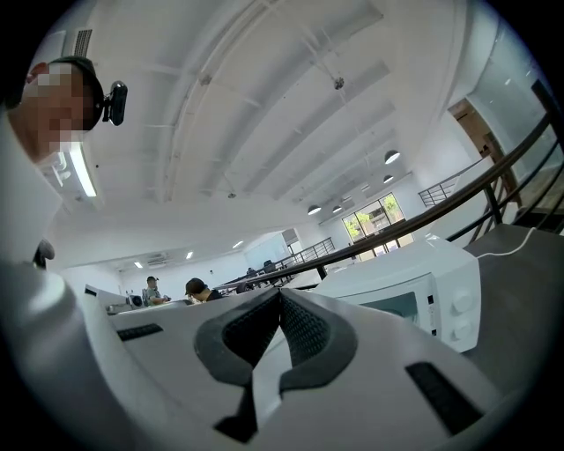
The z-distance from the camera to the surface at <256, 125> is 7.7 feet.
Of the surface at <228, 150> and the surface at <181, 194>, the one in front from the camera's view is the surface at <228, 150>.
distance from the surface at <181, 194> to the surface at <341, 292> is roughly 14.5 feet
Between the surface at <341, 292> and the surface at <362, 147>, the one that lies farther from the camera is the surface at <362, 147>.
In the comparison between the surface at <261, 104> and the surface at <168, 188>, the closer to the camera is the surface at <261, 104>.
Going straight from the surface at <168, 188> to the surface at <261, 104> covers 9.2 feet.
